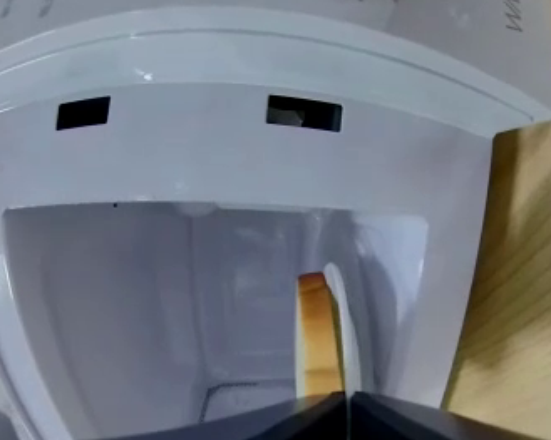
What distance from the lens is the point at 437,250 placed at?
0.091 metres

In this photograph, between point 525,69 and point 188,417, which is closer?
point 525,69

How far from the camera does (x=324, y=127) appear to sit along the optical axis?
0.088 metres

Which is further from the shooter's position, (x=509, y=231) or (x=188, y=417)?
(x=188, y=417)

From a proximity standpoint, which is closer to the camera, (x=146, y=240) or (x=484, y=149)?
(x=484, y=149)

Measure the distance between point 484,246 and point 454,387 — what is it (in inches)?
3.65

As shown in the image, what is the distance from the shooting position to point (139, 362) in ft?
0.783

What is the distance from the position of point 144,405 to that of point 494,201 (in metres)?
0.347

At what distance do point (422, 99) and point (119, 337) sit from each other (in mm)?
285

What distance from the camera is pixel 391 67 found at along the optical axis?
67mm

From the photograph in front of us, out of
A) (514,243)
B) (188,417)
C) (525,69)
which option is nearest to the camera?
(525,69)

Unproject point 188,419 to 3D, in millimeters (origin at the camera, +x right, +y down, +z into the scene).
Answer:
(-131, 249, 276)

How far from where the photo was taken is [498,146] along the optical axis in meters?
0.100

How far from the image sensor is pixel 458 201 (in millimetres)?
89

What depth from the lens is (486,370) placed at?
0.088m

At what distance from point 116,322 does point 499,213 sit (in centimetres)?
30.5

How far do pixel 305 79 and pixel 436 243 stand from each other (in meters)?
0.080

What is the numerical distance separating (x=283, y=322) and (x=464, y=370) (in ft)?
0.973

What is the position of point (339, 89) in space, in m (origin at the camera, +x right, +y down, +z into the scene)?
(0.019, -0.045, 0.082)

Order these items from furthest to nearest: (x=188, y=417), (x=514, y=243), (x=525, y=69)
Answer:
(x=188, y=417)
(x=514, y=243)
(x=525, y=69)

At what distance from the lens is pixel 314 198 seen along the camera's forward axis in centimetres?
8.8

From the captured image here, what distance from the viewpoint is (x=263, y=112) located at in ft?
0.278

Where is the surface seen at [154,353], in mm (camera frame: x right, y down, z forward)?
(-148, 146, 270)
